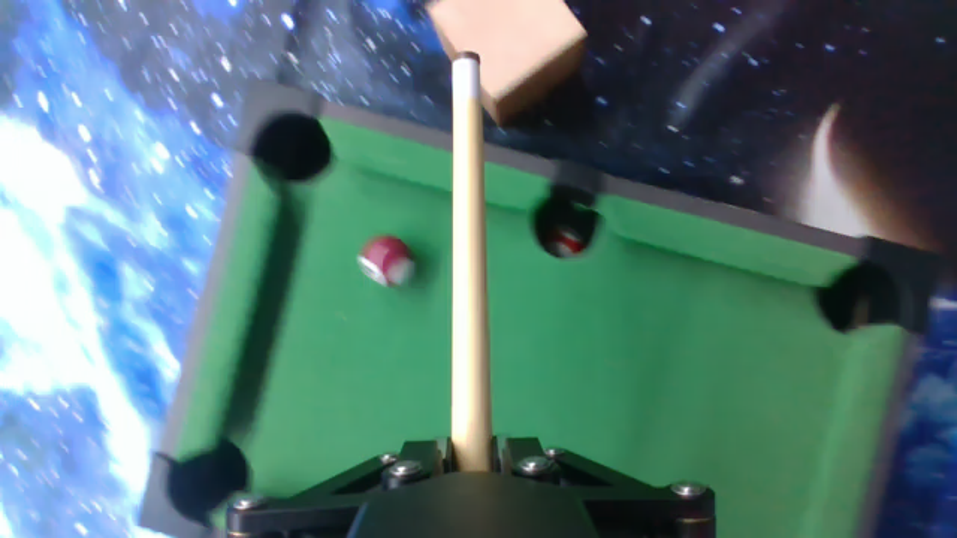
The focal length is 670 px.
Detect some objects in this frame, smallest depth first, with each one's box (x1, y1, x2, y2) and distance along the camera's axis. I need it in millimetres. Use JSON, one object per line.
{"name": "red and white ball", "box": [359, 236, 414, 287], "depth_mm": 326}
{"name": "green mini pool table", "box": [142, 82, 935, 538], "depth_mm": 338}
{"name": "brown cardboard box", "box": [428, 0, 586, 124], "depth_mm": 341}
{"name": "red and white ball", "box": [550, 227, 585, 257], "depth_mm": 363}

